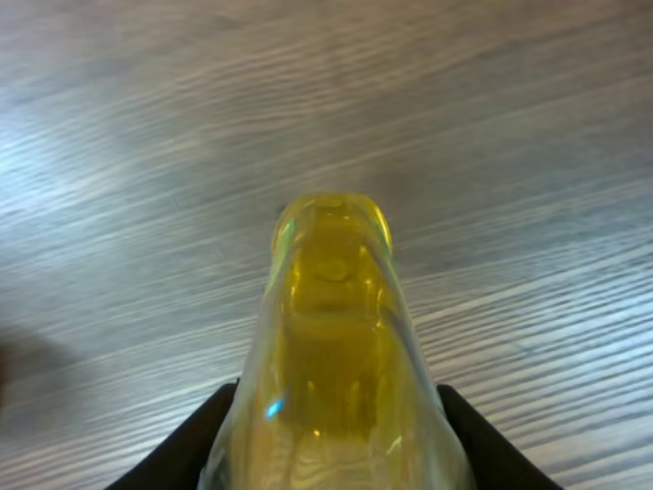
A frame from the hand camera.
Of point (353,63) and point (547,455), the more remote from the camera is point (547,455).
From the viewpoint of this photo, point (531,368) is 24.9 centimetres away.
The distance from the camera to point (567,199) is 22.3 centimetres.
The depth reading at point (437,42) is 20.6 centimetres.
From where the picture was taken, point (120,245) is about 23.5 centimetres away.
